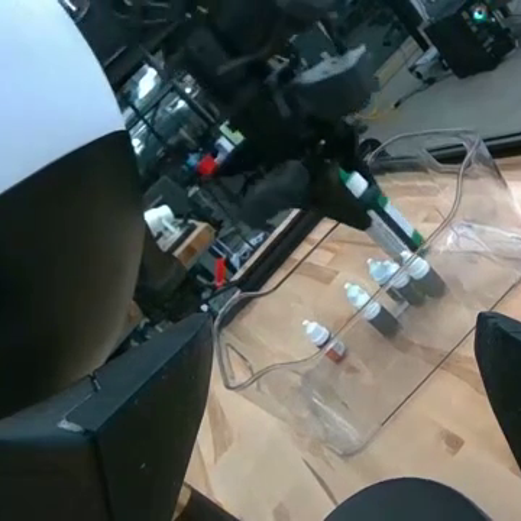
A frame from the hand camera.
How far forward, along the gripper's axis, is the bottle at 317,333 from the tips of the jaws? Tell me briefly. Approx. 29.7cm.
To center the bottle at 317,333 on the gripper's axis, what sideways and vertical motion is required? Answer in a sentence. The gripper should go 0.5cm left and 16.7cm down.
